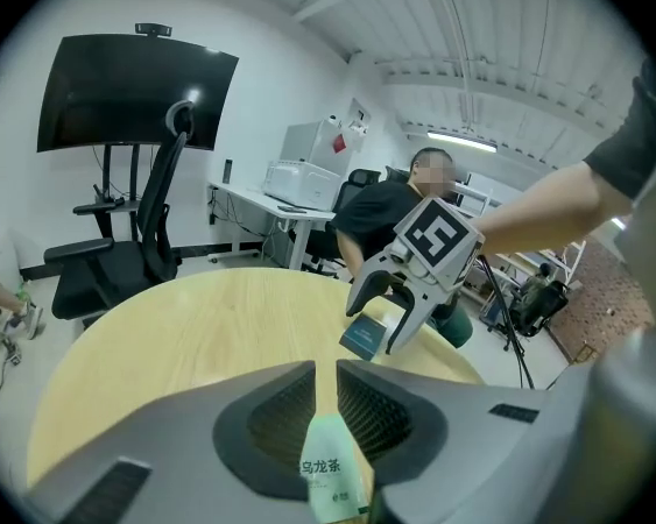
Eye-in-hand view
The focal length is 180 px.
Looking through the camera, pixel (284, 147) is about 2.5 metres away.
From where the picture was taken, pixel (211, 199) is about 2.1 metres away.
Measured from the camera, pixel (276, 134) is 2.4 metres away.
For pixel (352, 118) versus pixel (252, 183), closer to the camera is pixel (252, 183).
